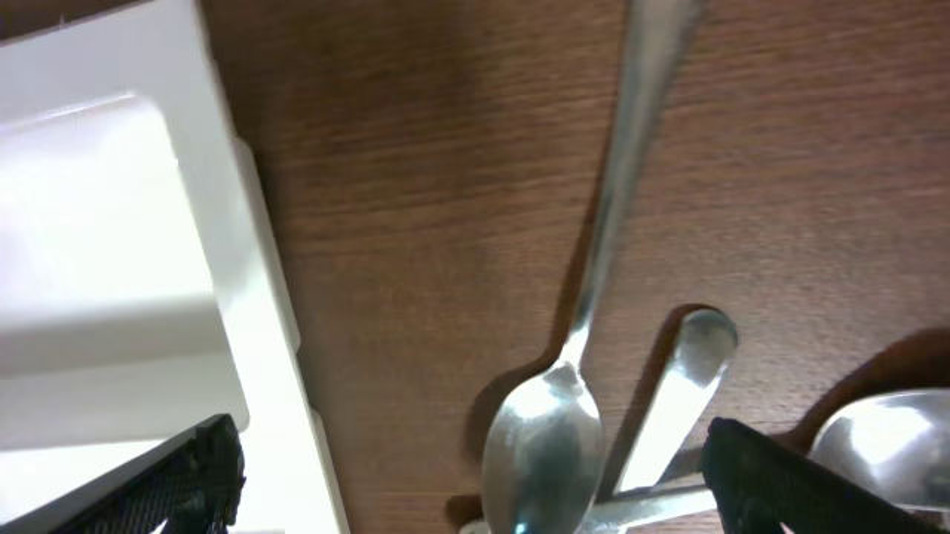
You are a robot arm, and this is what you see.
Question: How should the TCP move vertically in its camera image, up or down, to point straight at the spoon near [542, 462]?
Answer: down

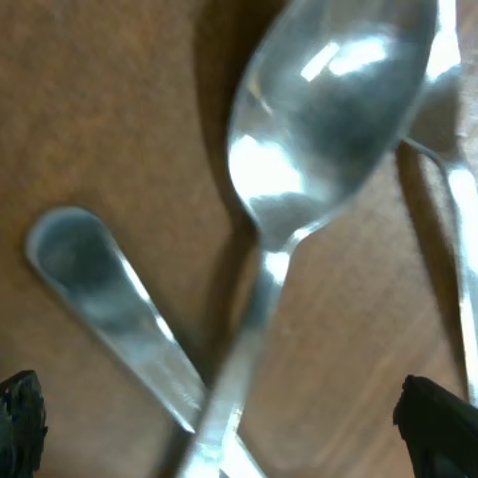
Question: How should the TCP move vertically in its camera image, up or down, to point straight at the spoon near [75, 256]?
Answer: up

